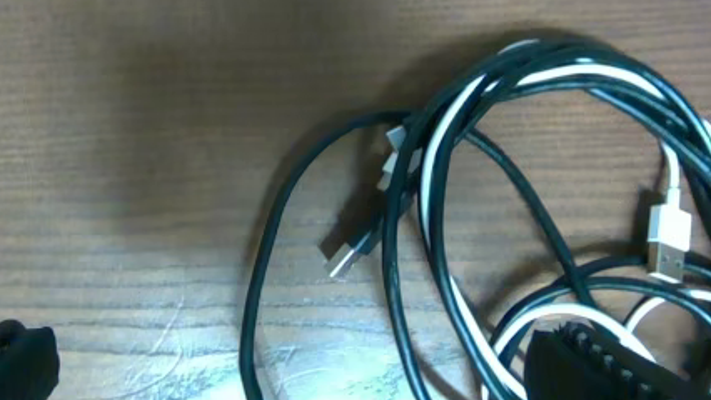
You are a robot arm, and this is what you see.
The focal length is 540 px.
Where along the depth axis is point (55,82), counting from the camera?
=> About 187 mm.
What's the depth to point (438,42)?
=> About 208 mm.
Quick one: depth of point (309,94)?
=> About 201 mm.
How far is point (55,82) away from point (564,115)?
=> About 193 mm.
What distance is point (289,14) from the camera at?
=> About 199 mm.
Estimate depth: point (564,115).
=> About 216 mm.
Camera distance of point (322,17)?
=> About 201 mm.
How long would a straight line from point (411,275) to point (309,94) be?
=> About 78 mm.
